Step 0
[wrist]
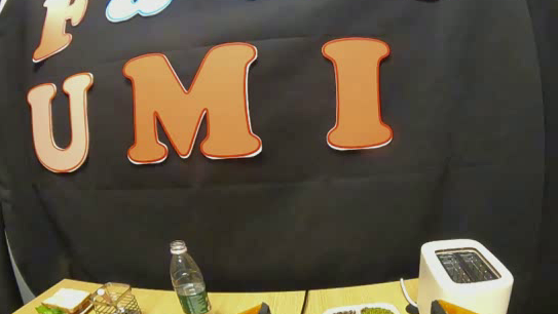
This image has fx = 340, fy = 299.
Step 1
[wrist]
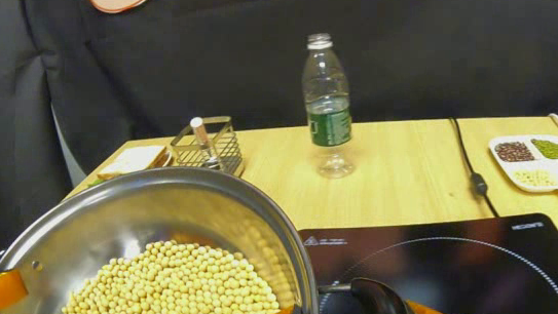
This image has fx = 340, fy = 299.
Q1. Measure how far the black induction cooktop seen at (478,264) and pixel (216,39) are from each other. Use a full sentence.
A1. The distance separating the black induction cooktop seen at (478,264) and pixel (216,39) is roughly 683 millimeters.

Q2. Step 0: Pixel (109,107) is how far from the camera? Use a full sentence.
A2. The z-distance from the camera to pixel (109,107) is 820 millimeters.

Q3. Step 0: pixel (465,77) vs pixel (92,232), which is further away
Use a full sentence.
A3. Comparing pixel (92,232) and pixel (465,77), the more distant object is pixel (92,232).

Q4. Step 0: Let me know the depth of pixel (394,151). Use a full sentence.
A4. Looking through the camera, pixel (394,151) is about 756 millimeters away.

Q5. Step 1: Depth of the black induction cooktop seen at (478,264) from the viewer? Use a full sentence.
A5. The photo places the black induction cooktop seen at (478,264) at a depth of 230 millimeters.

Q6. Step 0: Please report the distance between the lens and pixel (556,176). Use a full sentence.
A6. The estimated depth of pixel (556,176) from the camera is 652 millimeters.

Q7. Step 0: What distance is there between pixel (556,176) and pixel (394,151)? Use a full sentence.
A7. The vector from pixel (556,176) to pixel (394,151) has a length of 478 millimeters.

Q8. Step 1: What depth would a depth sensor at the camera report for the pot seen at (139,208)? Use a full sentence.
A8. The range from the camera to the pot seen at (139,208) is 284 millimeters.

